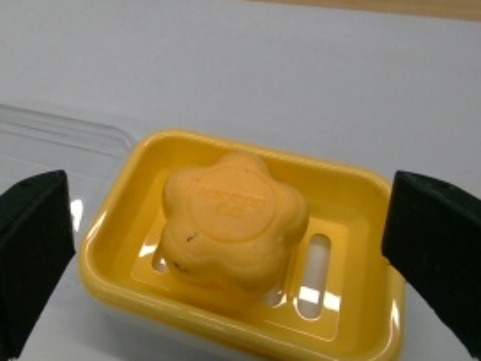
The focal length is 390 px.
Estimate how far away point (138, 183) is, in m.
0.191
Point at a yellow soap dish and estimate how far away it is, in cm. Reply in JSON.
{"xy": [112, 255], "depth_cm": 17.3}
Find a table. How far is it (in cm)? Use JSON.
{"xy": [315, 69], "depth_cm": 27.7}
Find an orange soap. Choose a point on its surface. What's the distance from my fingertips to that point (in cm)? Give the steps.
Where the fingertips would meet: pixel (224, 197), depth ≈ 11.2 cm
Orange soap: pixel (236, 220), depth ≈ 15.4 cm
Forward = object depth - fingertip depth = 15.4 - 11.2 = 4.2 cm
Right of the fingertips ≈ 0.8 cm
Down from the fingertips ≈ 1.2 cm
Total distance = sqrt(forward^2 + right^2 + down^2) = sqrt(4.2^2 + 0.8^2 + 1.2^2) = 4.4 cm
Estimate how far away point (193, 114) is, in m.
0.256
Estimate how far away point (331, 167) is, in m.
0.179
